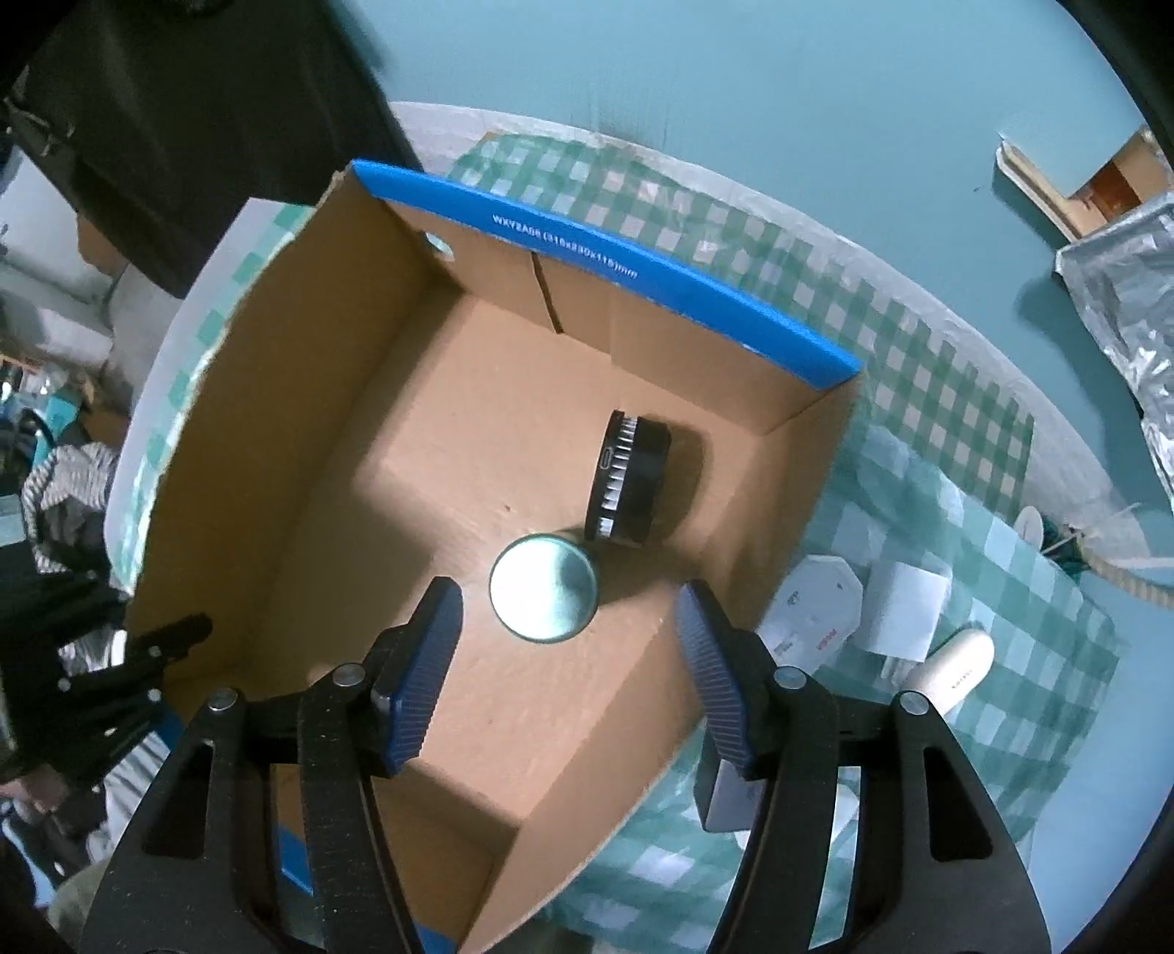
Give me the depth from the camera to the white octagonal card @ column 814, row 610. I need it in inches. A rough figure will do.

8 in

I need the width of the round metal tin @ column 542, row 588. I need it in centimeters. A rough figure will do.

4 cm

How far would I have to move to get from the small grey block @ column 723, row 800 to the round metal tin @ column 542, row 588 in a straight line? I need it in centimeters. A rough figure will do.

15 cm

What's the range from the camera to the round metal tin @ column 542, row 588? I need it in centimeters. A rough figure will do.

17 cm

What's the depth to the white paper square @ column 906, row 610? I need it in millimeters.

185 mm

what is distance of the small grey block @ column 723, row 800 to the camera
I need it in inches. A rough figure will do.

7 in

